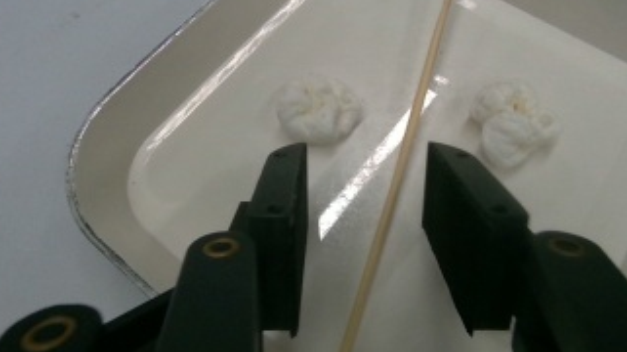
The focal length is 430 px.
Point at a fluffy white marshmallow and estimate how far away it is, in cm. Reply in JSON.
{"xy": [317, 104], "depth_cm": 12.4}
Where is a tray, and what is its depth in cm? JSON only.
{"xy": [327, 12], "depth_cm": 15.1}
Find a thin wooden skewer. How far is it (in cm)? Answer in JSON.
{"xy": [376, 253], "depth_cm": 11.6}
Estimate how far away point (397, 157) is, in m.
0.127
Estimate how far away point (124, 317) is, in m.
0.060
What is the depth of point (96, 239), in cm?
10.2
